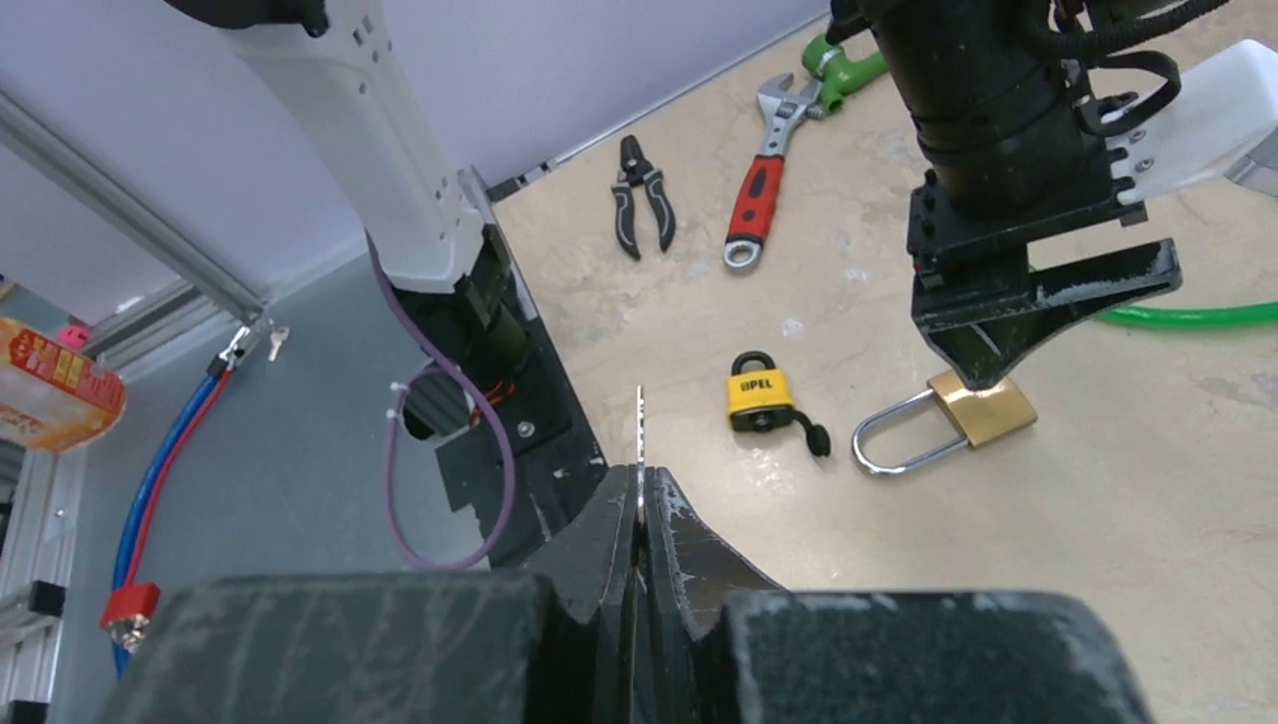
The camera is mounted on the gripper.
End to end, the brass padlock seen at (987, 414) spans about 11 cm.
Comparing the brass padlock seen at (987, 414) with the red-handled wrench, the nearer to the camera is the brass padlock.
The true width of the brass padlock seen at (987, 414) is 5 cm.
